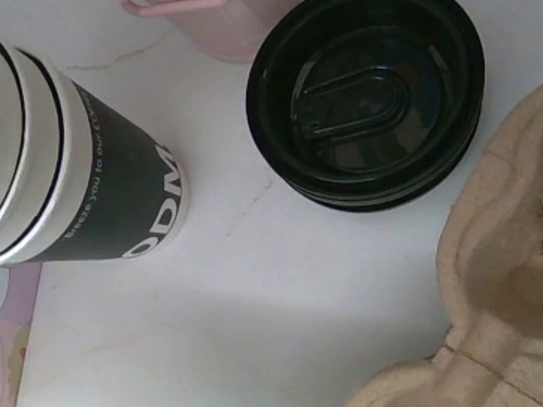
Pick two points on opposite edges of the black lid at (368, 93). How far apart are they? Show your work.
Physical size ≈ 8.8 cm
Edge pixels: (248, 93), (482, 93)
Apparent size = 482 - 248 = 234 px
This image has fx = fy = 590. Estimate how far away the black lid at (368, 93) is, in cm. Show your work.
Distance = focal length * physical size / apparent size = 590 * 8.8 / 234 = 22.2 cm
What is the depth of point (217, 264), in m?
0.295
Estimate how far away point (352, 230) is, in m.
0.264
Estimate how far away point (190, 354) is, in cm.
29.9
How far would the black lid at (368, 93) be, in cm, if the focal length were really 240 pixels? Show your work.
Distance = focal length * physical size / apparent size = 240 * 8.8 / 234 = 9.0 cm
